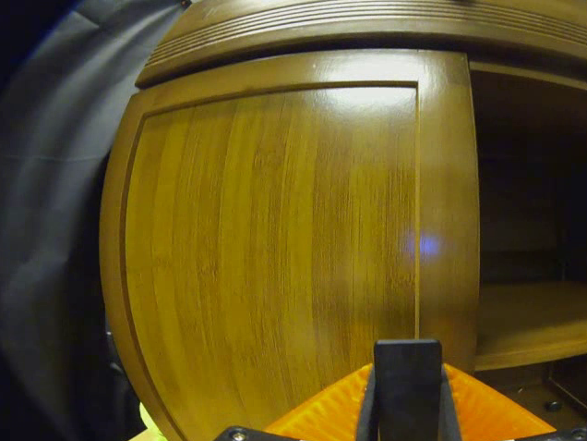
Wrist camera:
What distance separates pixel (547, 378) from the camera? (Unit: inches) Answer in JSON.
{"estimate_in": 13}

i need the depth for pixel (182, 84)
(Unit: inches) Answer in JSON.
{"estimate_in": 8}

Find the distance between pixel (584, 397) and the camera. (Unit: inches) Answer in JSON.
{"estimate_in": 8}

Measure how far pixel (584, 397) and pixel (355, 289) are from each other. (Unit: inches) Answer in JSON.
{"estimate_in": 19}

